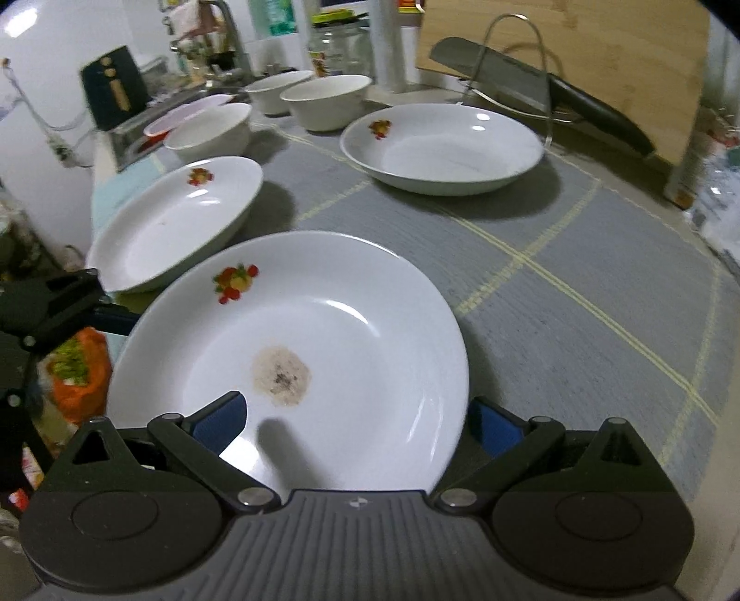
depth at the grey mat @ 577,277:
191 mm
depth to point 359,451:
140 mm
est. distance the grey mat @ 577,277 to point 597,383:
77 mm
